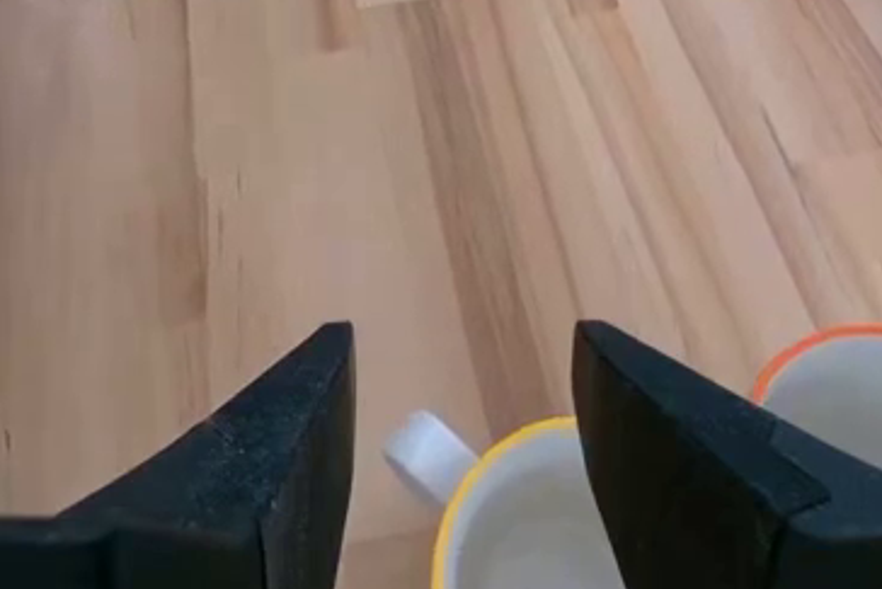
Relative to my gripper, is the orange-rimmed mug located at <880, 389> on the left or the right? right
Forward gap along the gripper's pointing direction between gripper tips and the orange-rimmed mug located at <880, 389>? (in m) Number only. 0.104
